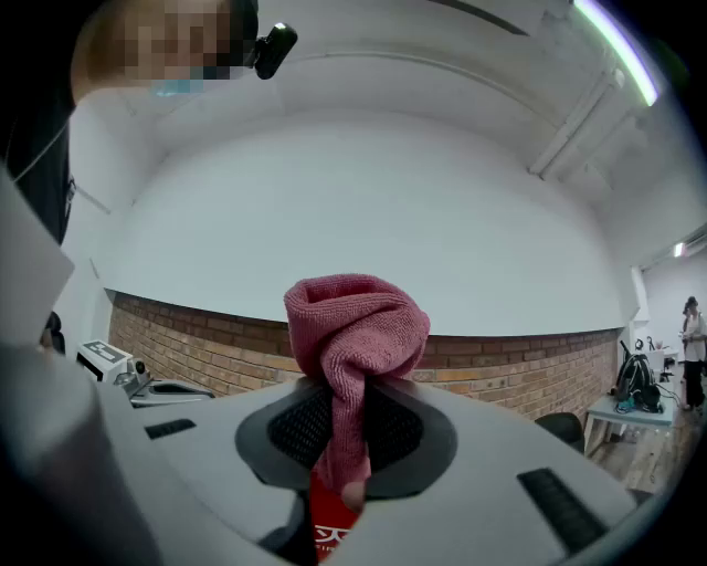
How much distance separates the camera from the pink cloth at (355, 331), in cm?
That's 8.5 cm.
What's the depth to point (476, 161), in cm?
Somewhere near 81.5 cm.
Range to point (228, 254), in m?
It's 0.623 m away.
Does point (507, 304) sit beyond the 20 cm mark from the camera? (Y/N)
Y.
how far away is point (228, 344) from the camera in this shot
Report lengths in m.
0.647 m, roughly.
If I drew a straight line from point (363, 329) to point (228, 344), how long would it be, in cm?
My estimate is 84.7 cm.
